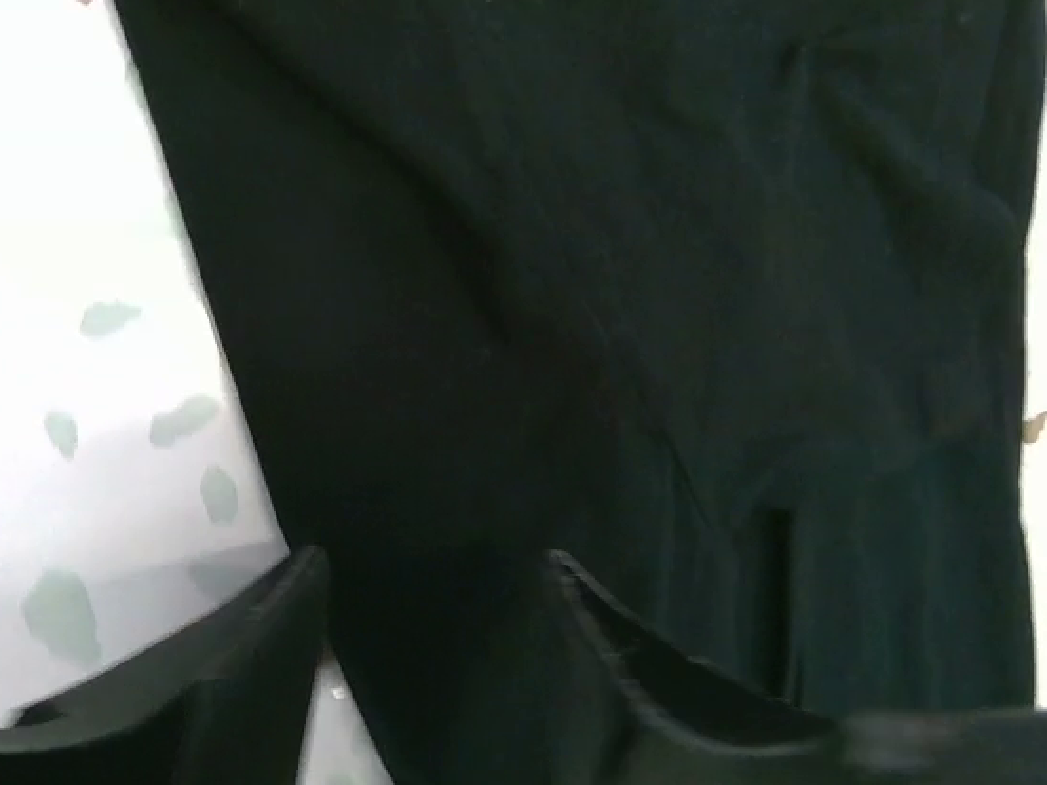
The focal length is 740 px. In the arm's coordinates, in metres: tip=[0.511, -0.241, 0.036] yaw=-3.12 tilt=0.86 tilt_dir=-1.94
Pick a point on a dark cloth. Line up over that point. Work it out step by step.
Dark cloth: at (629, 274)
Going straight down, the gripper lands at: (394, 544)
Gap right in the image ≈ 0.061 m
Gap up in the image ≈ 0.065 m
Image right, in the arm's axes = (cos(yaw), sin(yaw)) = (cos(-3.12), sin(-3.12)) = (-1.000, -0.022)
Image up, in the arm's axes = (-sin(yaw), cos(yaw)) = (0.022, -1.000)
Move = gap right · image right + gap up · image up = 0.061 · (-1.000, -0.022) + 0.065 · (0.022, -1.000) = (-0.060, -0.066) m
New position = tip + move = (0.511, -0.241) + (-0.060, -0.066) = (0.451, -0.307) m
Distance to move = √((-0.060)² + (-0.066)²) = 0.089 m
Lined up before the move (within 0.02 m)? 0.089 ≥ 0.02, so no
